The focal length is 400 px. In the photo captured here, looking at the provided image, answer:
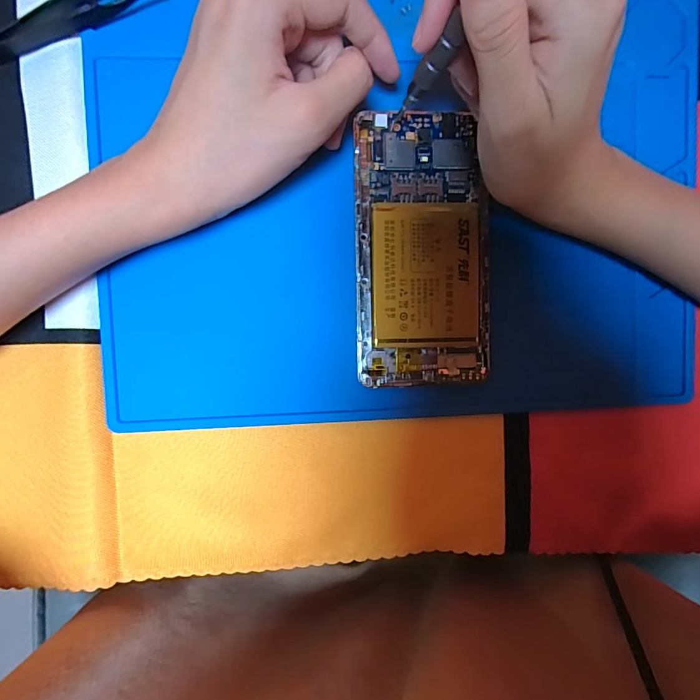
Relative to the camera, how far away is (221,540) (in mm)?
215

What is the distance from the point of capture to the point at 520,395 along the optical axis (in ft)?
0.739

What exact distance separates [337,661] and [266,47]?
298mm

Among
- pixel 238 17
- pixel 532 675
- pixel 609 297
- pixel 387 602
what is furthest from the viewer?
pixel 387 602

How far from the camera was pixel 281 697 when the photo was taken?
20.6 centimetres

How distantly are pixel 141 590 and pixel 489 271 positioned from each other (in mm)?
261

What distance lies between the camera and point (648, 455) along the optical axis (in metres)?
0.236

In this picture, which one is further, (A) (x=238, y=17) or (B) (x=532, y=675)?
(B) (x=532, y=675)

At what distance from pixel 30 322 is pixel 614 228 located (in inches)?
11.31

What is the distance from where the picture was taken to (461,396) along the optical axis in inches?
8.68

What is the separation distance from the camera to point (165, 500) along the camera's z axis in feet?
0.699

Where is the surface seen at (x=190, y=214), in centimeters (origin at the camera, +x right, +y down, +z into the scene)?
(-6.7, -5.7, 17.1)

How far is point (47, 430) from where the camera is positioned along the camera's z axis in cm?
20.8

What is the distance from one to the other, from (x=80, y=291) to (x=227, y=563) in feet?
0.529

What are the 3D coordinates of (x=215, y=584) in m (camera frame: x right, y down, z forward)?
(-0.092, 0.159, 0.275)

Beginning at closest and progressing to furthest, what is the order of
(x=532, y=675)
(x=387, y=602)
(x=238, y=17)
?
(x=238, y=17) → (x=532, y=675) → (x=387, y=602)

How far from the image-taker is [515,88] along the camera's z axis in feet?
0.457

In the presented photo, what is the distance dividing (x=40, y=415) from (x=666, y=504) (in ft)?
1.145

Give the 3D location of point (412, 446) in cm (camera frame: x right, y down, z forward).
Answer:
(3.5, 5.4, 22.6)

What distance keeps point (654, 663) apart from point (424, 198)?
24.4 cm

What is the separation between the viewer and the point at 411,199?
0.207 meters

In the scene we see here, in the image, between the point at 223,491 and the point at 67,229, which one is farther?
the point at 223,491

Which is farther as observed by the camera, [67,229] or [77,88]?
[77,88]
